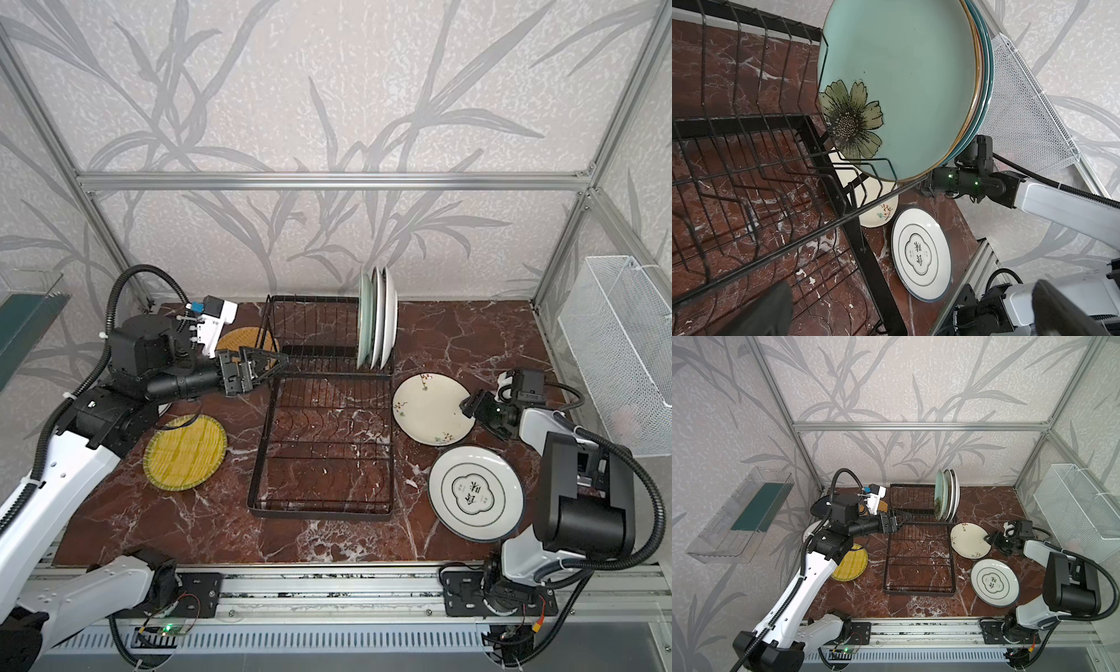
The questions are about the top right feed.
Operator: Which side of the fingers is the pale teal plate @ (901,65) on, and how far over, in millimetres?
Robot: Left: 11 mm
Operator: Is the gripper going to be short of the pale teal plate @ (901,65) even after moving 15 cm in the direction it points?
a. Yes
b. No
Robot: a. Yes
